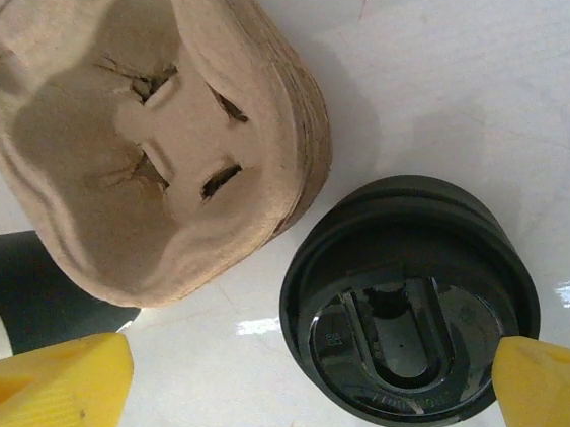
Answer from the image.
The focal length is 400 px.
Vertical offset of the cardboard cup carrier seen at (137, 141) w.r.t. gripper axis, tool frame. Up: 23 millimetres
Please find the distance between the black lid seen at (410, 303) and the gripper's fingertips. Approximately 42 millimetres
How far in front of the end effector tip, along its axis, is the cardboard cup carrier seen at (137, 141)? Approximately 95 millimetres
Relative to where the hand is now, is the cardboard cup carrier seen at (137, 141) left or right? Left
